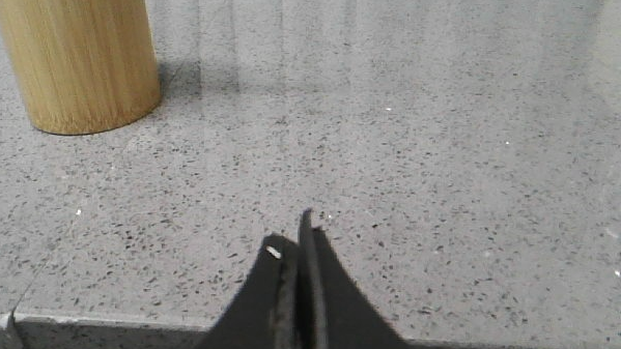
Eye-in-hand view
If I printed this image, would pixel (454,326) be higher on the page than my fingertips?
Nope

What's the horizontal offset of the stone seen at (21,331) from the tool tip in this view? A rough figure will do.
4 inches left

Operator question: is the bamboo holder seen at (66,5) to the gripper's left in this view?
Yep

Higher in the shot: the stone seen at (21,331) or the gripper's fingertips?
The gripper's fingertips

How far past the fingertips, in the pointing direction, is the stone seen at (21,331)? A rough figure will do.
2 inches

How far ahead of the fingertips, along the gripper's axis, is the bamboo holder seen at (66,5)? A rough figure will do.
7 inches

